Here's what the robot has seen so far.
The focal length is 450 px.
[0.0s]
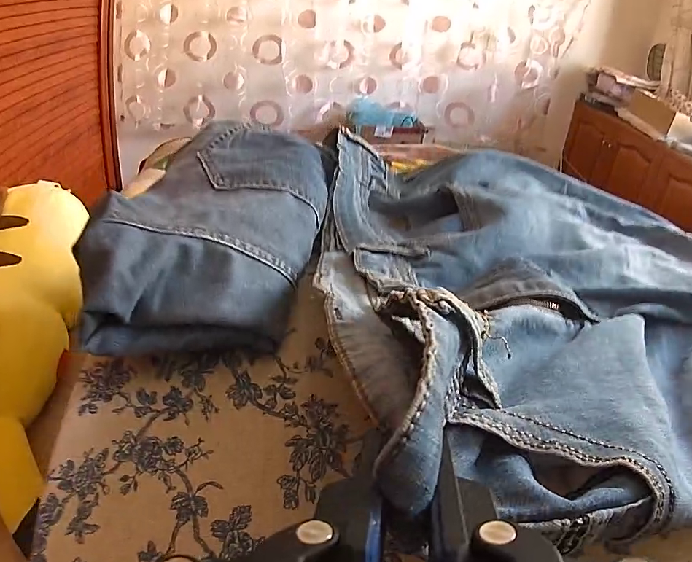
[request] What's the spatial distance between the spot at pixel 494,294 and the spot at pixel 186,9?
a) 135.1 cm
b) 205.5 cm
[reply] b
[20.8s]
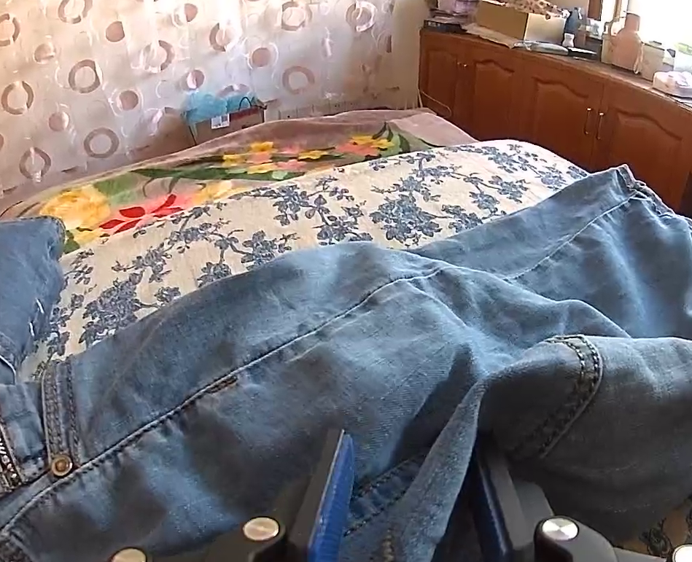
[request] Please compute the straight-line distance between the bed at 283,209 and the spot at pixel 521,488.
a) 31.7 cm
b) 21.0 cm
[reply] a
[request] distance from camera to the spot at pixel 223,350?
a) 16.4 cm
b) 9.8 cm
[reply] a
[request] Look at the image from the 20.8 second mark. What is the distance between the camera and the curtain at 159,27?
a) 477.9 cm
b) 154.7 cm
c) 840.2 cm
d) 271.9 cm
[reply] b
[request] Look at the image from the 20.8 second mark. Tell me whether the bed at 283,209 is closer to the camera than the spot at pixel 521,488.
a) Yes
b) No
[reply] b
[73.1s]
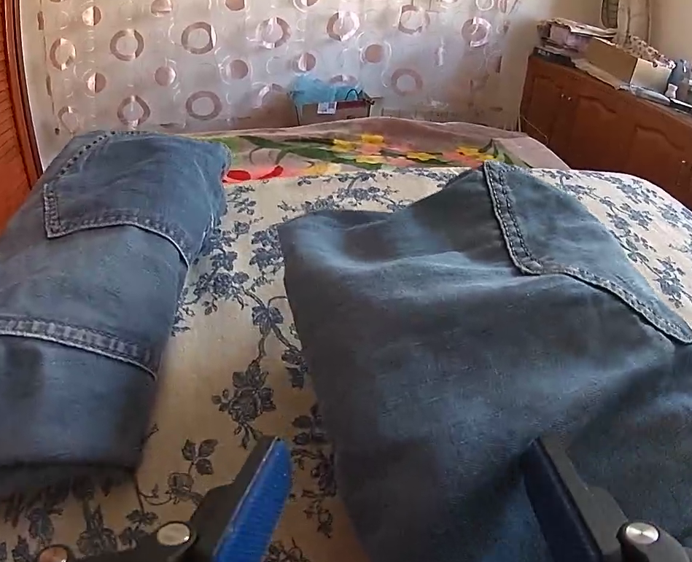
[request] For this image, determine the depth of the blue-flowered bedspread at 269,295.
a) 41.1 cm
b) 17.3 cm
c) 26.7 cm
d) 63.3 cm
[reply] c
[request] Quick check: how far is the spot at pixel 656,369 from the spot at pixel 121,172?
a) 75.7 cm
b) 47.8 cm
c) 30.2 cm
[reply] c
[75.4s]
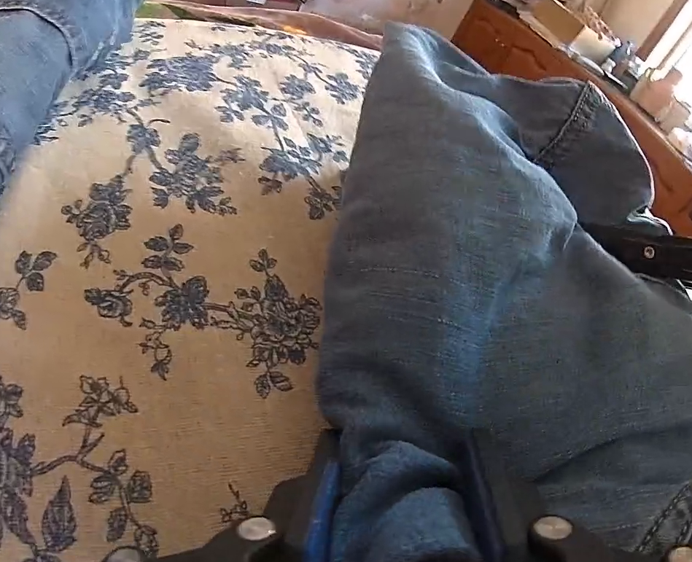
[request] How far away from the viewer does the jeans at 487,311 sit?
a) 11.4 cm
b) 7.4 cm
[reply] a
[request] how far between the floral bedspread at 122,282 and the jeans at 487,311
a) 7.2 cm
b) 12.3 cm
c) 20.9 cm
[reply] b
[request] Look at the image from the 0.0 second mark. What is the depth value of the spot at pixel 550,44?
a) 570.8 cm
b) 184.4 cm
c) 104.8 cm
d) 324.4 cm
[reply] b
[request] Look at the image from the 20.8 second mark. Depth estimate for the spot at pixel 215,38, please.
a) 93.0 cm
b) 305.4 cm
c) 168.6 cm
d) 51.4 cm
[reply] c
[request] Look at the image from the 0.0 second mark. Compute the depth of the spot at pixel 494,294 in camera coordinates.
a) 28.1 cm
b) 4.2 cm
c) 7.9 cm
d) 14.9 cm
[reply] a
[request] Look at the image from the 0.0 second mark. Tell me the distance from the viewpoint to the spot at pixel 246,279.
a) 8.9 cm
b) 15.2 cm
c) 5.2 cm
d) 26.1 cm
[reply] d
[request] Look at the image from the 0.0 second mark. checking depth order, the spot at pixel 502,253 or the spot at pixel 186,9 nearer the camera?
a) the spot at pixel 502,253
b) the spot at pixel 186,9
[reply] a
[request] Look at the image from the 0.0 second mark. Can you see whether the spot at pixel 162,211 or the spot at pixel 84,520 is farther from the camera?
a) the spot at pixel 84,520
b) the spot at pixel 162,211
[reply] b
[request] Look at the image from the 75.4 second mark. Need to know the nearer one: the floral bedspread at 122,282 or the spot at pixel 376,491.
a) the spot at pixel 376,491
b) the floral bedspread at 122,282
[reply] a
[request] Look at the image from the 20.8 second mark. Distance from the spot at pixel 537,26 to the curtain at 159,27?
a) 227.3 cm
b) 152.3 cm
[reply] b
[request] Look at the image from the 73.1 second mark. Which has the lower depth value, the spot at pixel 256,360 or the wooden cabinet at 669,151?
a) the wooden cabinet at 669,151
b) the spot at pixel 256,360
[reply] b
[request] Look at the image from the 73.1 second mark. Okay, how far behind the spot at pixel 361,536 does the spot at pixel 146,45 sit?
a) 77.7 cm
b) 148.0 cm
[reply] b
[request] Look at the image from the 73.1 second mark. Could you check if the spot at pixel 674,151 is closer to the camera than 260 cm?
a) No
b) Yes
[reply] b
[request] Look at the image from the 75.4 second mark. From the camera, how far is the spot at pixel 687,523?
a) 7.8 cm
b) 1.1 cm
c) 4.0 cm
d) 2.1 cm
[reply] a
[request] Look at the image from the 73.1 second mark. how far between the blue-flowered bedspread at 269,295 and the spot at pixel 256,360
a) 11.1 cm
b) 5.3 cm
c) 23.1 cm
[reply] b
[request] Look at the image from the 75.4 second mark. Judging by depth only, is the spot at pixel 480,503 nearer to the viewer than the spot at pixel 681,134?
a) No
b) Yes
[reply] b
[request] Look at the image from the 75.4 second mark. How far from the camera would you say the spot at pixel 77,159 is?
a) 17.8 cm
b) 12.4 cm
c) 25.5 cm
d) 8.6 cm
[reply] a
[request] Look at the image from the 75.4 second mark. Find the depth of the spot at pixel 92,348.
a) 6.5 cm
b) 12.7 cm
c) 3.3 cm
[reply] b
